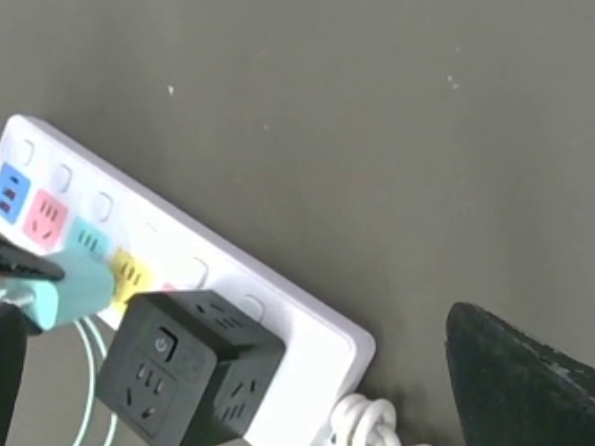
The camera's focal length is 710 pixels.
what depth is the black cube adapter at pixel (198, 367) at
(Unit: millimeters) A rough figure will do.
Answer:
314 millimeters
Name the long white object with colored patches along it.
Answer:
A power strip
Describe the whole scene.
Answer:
A white power strip with colorful outlet sections lies diagonally on a plain gray-brown surface. A black cube-shaped adapter with its own sockets and a teal plug sit on the strip, and a coiled white cord lies near one end. Dark gripper parts are visible at the left and right edges.
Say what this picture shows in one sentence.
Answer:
A robot's wrist or gripper camera looks down at a white power strip with a black cube adapter and a teal plug on it.
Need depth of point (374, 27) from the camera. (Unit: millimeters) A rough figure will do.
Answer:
384 millimeters
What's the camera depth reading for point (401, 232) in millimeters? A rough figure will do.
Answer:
367 millimeters
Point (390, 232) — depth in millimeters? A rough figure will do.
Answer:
369 millimeters
